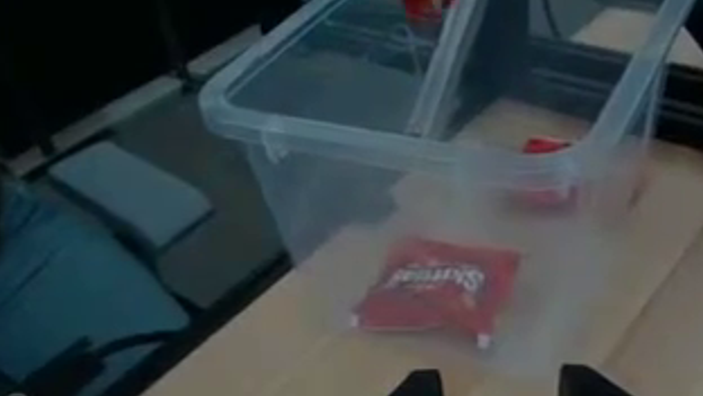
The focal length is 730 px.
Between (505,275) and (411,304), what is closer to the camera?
(505,275)

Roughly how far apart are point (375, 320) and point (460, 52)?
22.2cm

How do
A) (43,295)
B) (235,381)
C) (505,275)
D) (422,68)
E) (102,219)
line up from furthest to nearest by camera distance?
(102,219) → (43,295) → (422,68) → (235,381) → (505,275)

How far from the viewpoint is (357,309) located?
0.407 m

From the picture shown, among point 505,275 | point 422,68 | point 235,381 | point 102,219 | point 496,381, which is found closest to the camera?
point 505,275

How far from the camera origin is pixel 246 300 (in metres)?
0.453

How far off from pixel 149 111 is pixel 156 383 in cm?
229.5

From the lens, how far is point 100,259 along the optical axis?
0.814m

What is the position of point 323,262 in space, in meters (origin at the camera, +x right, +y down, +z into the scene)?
(-0.014, 0.034, 0.385)

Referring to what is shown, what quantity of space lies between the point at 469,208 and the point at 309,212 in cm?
8.2

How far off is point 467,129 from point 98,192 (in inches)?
22.59

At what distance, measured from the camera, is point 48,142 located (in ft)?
8.165

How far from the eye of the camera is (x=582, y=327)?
0.385 meters

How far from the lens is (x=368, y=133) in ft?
0.970

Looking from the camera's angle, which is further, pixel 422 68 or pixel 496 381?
pixel 422 68

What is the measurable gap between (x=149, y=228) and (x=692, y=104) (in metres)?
0.617

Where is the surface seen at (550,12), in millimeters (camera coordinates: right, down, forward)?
(137, -126, 506)

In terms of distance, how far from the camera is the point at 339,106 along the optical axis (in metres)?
0.426

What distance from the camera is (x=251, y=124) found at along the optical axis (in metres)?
0.316

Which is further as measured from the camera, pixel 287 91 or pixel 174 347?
pixel 174 347

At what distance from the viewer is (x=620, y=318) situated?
15.19 inches

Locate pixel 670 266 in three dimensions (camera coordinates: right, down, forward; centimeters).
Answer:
(18.6, 4.0, 41.1)

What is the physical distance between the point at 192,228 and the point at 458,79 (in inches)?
18.67
